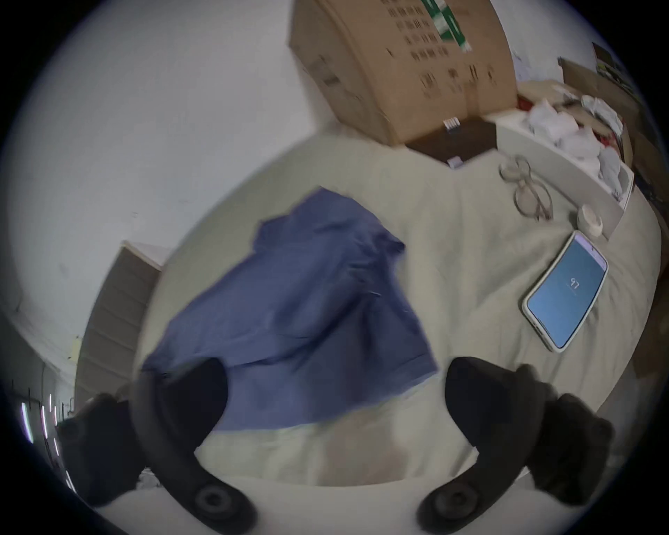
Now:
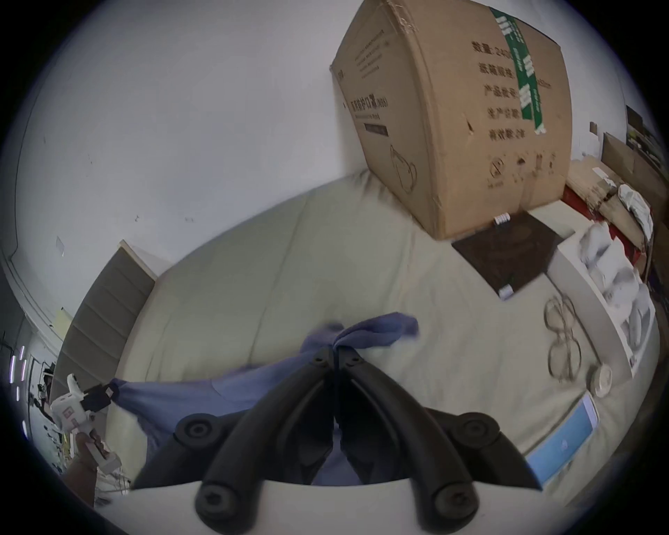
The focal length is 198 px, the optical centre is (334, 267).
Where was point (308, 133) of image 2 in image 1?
[277, 101]
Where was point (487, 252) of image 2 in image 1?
[437, 144]
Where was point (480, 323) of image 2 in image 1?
[434, 185]
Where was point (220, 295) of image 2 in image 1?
[220, 243]
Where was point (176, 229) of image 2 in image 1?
[173, 214]
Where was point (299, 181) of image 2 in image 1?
[278, 143]
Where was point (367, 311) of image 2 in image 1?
hidden
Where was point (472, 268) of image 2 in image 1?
[424, 156]
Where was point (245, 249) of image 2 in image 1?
[237, 206]
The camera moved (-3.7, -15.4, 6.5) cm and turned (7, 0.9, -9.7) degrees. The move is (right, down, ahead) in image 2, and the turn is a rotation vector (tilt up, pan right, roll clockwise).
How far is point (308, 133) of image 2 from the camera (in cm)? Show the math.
Same point in image 1: (277, 101)
Lens distortion: too large to triangulate
Depth by eye ≈ 69.7 cm
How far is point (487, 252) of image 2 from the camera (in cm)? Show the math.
Same point in image 1: (437, 144)
Lens distortion: too large to triangulate
Depth by eye ≈ 31.0 cm
